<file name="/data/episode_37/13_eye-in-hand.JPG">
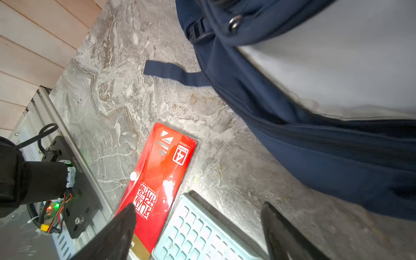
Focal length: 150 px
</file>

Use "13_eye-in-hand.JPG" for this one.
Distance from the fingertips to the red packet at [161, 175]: 0.121 m.
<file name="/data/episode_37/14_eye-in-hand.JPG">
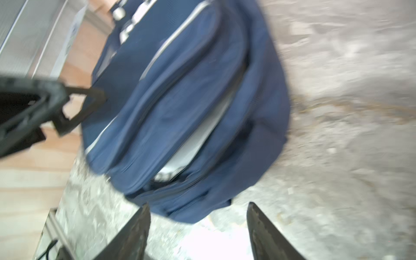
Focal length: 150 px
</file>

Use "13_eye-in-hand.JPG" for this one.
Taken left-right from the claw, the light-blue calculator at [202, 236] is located 0.006 m right.
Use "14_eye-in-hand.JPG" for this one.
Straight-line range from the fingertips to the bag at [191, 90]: 0.096 m.
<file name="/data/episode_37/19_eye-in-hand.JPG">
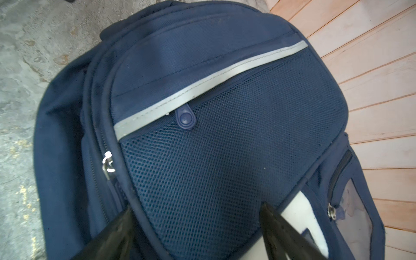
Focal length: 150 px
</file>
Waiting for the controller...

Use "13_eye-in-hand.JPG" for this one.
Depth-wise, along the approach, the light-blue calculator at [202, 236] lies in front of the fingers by 0.031 m.
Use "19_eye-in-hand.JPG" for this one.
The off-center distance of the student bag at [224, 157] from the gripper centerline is 0.021 m right.
